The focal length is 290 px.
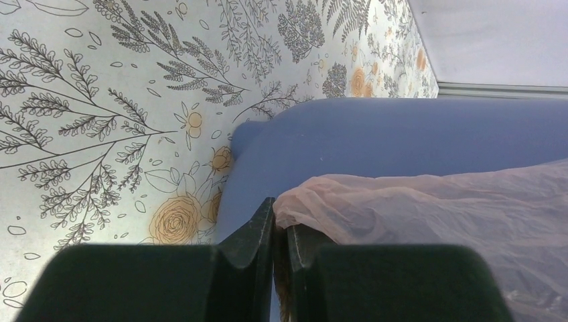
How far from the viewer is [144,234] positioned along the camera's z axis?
18.1 cm

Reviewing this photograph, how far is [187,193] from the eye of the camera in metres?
0.201

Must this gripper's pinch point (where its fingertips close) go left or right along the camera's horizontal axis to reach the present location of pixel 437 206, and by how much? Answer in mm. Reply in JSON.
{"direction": "right", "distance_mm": 72}

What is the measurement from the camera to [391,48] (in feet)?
1.474

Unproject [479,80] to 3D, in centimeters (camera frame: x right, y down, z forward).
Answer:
(51.0, -22.0, 74.8)

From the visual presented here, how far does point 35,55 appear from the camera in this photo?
12.3 cm

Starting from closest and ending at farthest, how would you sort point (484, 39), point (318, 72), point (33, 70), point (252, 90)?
1. point (33, 70)
2. point (252, 90)
3. point (318, 72)
4. point (484, 39)

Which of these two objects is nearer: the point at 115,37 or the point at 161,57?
the point at 115,37

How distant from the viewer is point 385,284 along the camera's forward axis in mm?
31

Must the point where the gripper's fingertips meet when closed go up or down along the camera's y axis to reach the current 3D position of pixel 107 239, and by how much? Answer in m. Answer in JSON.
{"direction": "down", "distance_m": 0.025}

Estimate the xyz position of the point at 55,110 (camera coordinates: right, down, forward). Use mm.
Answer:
(-107, -25, 133)

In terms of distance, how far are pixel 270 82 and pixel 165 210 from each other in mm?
133

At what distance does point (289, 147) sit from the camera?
7.46 inches

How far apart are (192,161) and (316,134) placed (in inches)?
3.42

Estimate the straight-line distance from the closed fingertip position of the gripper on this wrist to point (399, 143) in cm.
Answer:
7.5

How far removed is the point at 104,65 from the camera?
14.5 centimetres

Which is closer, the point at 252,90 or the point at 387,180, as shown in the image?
the point at 387,180

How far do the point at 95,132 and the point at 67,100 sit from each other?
1.9cm

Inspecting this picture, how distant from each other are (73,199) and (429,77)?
2.415 feet

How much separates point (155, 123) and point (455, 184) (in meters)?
0.168

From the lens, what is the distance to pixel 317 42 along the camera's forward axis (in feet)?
0.941

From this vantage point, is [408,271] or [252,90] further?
[252,90]

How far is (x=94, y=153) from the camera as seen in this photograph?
149mm

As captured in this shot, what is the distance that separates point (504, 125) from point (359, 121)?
76 mm

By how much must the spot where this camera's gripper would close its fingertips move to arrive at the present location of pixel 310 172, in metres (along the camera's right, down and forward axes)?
(0.017, -0.014, 0.025)

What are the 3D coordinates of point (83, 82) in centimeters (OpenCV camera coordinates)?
(-9.9, -4.0, 13.9)

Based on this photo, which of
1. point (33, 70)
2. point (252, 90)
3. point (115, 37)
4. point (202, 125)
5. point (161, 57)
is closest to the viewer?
point (33, 70)
